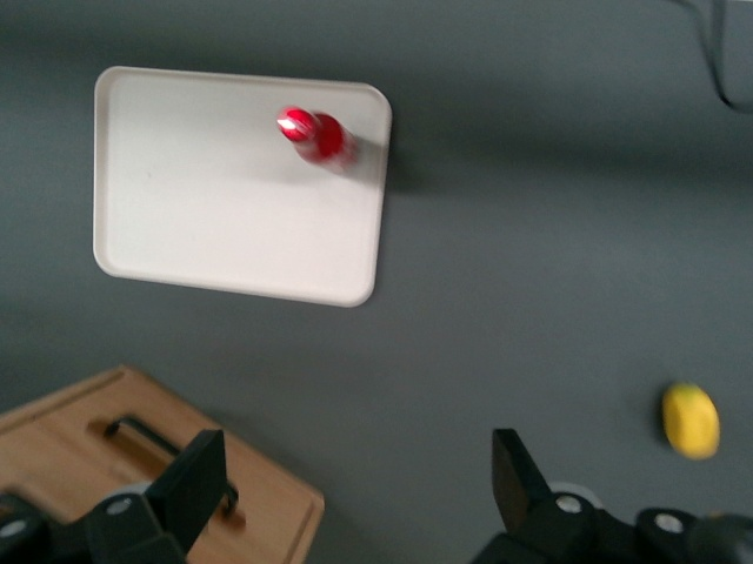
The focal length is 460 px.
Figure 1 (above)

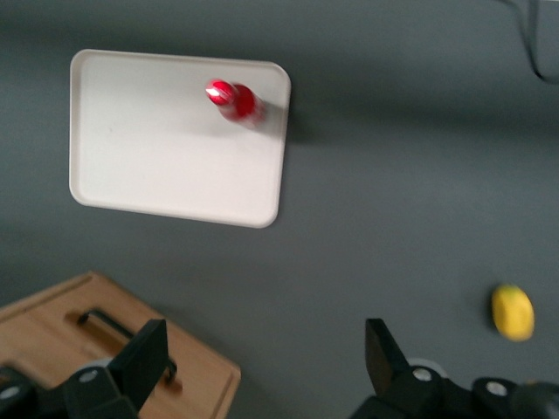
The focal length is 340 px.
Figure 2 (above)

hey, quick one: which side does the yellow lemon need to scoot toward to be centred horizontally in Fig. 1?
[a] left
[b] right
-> a
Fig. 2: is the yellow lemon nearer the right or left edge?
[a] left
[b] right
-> b
